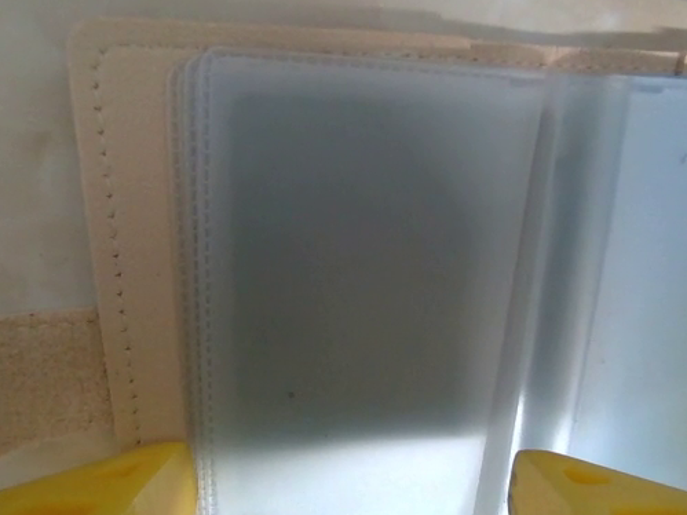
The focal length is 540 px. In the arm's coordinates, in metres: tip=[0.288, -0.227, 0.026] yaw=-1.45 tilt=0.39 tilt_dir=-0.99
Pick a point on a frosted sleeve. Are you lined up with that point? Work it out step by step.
Frosted sleeve: at (358, 287)
Where the gripper would land: (344, 457)
Offset right in the picture ≈ 0.002 m
Offset up in the picture ≈ 0.032 m
Picture right, in the arm's axes = (cos(yaw), sin(yaw)) = (cos(-1.45), sin(-1.45)) = (0.121, -0.993)
Picture up, in the arm's axes = (-sin(yaw), cos(yaw)) = (0.993, 0.121)
Move = offset right · picture right + offset up · picture up = 0.002 · (0.121, -0.993) + 0.032 · (0.993, 0.121) = (0.032, 0.002) m
New position = tip + move = (0.288, -0.227) + (0.032, 0.002) = (0.320, -0.225) m
Distance to move = √(0.032² + 0.002²) = 0.032 m
Lined up (within 0.02 m)? 0.032 ≥ 0.02, so no
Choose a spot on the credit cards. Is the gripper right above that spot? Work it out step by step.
Credit cards: at (358, 245)
Where the gripper would land: (344, 457)
Offset right in the picture ≈ 0.002 m
Offset up in the picture ≈ 0.039 m
Picture right, in the arm's axes = (cos(yaw), sin(yaw)) = (cos(-1.45), sin(-1.45)) = (0.121, -0.993)
Picture up, in the arm's axes = (-sin(yaw), cos(yaw)) = (0.993, 0.121)
Move = offset right · picture right + offset up · picture up = 0.002 · (0.121, -0.993) + 0.039 · (0.993, 0.121) = (0.039, 0.003) m
New position = tip + move = (0.288, -0.227) + (0.039, 0.003) = (0.327, -0.224) m
Distance to move = √(0.039² + 0.003²) = 0.039 m
Lined up (within 0.02 m)? 0.039 ≥ 0.02, so no
